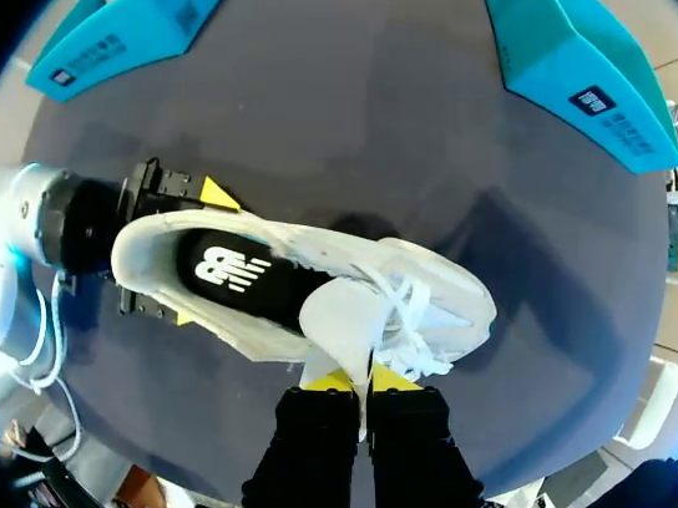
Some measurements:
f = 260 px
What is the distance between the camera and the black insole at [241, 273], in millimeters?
approx. 195mm
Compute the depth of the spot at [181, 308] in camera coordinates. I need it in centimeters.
approx. 15.1cm
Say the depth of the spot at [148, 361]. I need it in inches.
approx. 9.2in
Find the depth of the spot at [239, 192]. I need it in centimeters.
approx. 23.1cm
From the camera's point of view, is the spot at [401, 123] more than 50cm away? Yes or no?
no
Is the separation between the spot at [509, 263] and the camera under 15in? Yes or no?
yes
